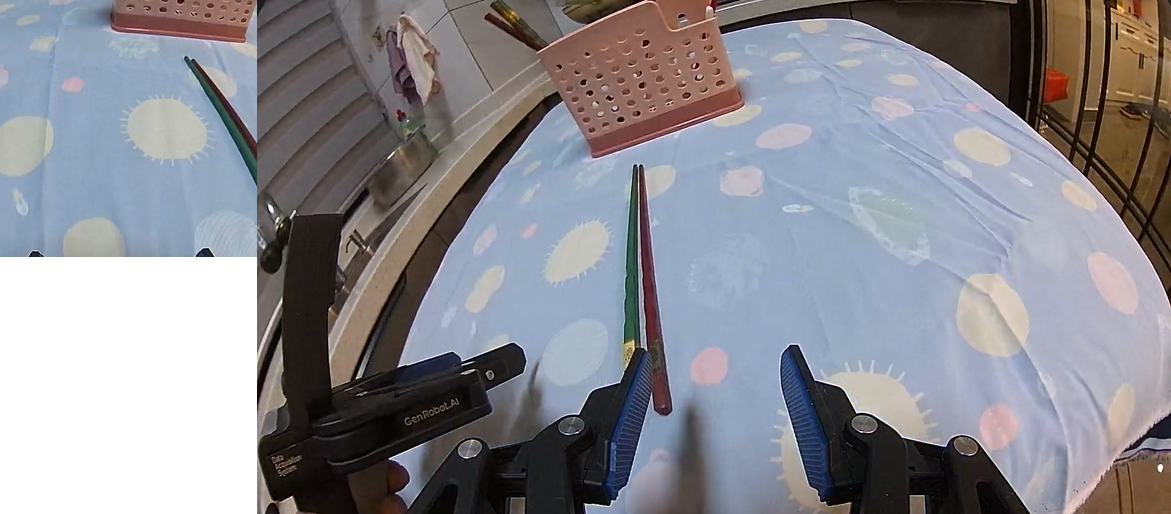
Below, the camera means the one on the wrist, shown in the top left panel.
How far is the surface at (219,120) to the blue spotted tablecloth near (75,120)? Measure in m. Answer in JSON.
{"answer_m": 0.114}
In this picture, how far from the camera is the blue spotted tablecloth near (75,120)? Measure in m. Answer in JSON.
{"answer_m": 0.190}
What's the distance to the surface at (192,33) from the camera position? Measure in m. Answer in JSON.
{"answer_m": 0.309}
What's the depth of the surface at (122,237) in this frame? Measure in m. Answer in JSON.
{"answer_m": 0.132}
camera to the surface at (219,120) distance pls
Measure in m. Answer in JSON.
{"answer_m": 0.203}
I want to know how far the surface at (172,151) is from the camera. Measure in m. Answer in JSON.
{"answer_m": 0.177}
